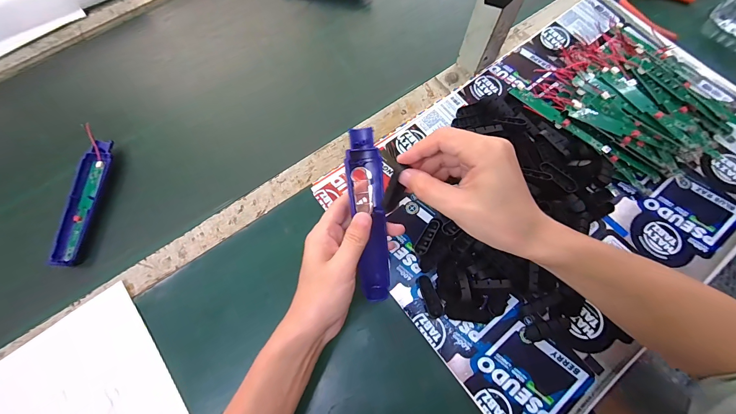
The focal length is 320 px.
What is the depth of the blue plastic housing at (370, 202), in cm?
32.5
